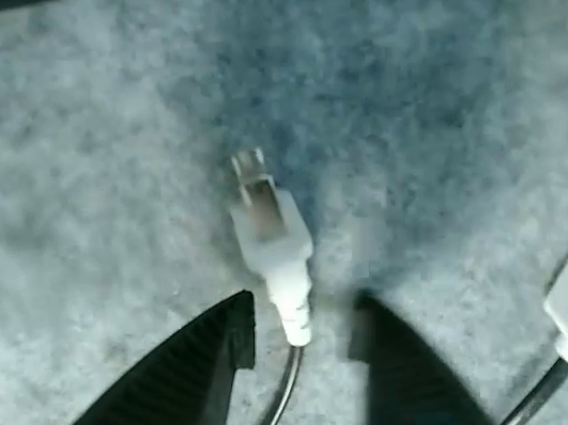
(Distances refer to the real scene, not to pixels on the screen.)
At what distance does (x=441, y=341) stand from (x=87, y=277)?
99 mm

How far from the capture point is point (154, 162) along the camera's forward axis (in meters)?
0.114

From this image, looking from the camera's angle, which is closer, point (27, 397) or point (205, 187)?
point (205, 187)

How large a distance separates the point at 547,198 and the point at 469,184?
0.020 meters

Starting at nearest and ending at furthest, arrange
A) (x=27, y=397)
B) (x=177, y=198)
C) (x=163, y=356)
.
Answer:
1. (x=163, y=356)
2. (x=177, y=198)
3. (x=27, y=397)

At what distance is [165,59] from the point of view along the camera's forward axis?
4.07 inches

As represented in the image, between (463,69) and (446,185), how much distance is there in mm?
27

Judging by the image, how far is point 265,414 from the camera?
14.9cm

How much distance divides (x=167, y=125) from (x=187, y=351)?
0.050m

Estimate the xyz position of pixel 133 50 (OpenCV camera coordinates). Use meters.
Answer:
(-0.032, -0.034, 0.103)

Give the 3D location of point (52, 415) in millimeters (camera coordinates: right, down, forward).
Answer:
(-70, 62, 149)

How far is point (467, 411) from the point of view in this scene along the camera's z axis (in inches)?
3.28

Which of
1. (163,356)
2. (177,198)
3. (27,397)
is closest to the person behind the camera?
(163,356)

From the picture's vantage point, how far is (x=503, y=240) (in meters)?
0.123

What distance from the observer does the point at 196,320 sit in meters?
0.109

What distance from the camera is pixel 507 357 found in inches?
5.53

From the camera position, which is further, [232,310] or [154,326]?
[154,326]

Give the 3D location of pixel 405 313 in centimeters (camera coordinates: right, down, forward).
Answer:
(3.4, 2.8, 13.3)

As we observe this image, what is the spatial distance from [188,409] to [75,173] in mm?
62

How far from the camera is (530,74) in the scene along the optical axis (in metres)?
0.105

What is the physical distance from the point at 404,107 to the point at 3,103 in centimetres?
8.9

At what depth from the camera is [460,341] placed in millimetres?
138

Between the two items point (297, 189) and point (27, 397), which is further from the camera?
point (27, 397)
